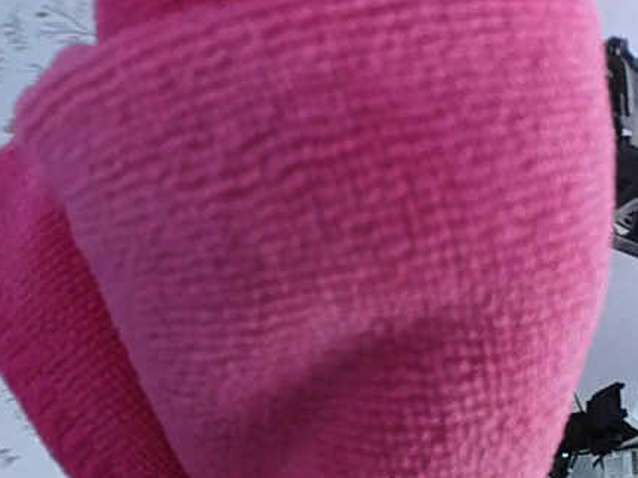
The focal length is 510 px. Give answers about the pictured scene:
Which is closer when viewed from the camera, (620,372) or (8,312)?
(8,312)

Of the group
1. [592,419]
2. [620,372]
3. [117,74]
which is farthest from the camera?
[620,372]

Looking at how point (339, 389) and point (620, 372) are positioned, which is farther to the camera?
point (620, 372)

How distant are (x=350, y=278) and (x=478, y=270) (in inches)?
0.47

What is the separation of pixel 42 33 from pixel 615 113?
1.334ft

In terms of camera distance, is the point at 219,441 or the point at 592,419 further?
the point at 592,419

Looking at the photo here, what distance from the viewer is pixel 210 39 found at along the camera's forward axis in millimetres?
40

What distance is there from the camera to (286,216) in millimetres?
44

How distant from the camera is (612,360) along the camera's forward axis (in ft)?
2.623

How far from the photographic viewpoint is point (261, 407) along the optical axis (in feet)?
0.165

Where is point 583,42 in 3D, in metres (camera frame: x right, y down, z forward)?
(0.028, -0.021, 0.045)

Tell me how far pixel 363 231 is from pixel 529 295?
1.8 cm

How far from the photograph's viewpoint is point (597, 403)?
0.631 meters

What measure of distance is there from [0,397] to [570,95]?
263 millimetres

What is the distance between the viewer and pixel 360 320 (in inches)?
1.83

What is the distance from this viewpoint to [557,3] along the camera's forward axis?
42 millimetres

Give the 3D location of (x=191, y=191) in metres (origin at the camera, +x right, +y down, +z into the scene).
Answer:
(-0.011, -0.004, 0.043)

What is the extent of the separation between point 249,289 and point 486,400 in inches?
0.99

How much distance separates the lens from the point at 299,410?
1.97 inches

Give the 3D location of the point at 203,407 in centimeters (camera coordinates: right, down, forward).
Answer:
(-1.2, 1.8, 5.1)

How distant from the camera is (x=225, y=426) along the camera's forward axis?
5.2cm

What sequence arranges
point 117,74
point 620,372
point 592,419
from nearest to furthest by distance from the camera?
point 117,74
point 592,419
point 620,372
